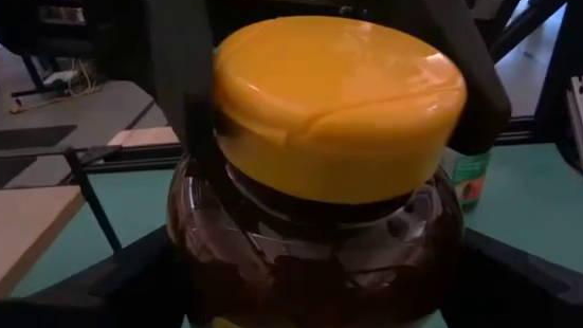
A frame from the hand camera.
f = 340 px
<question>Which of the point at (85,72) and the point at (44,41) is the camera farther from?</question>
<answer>point at (85,72)</answer>
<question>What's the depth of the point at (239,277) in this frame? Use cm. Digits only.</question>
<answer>6.3</answer>
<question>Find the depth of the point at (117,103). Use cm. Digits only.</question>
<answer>328.5</answer>
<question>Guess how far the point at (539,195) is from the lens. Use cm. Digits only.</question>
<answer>41.5</answer>
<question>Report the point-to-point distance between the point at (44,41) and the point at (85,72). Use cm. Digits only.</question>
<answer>438.9</answer>
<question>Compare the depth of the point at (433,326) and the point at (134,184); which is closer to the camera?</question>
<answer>point at (433,326)</answer>
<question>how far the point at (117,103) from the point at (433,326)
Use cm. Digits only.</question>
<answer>358.4</answer>
